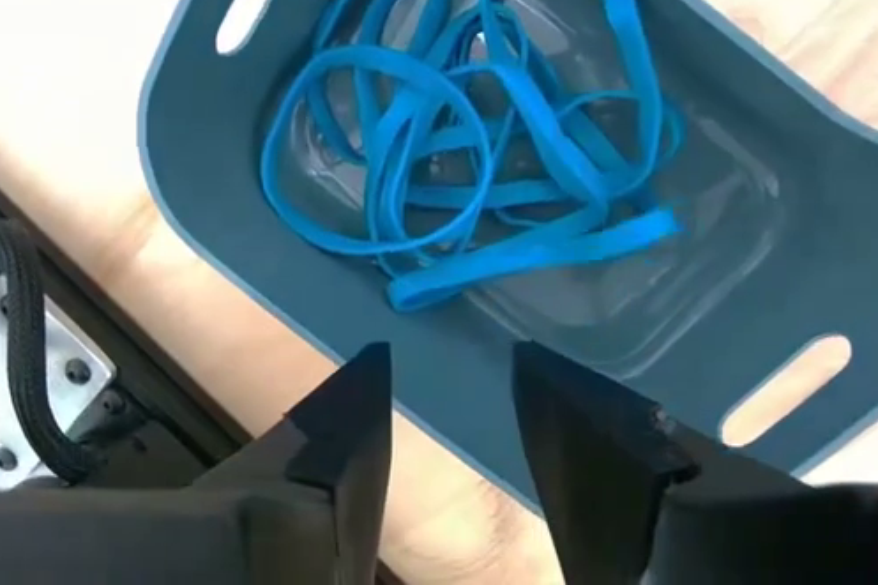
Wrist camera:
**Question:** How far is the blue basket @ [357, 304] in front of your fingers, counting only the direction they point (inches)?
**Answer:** 1.5

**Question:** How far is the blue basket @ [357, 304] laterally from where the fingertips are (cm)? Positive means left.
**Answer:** +2.0

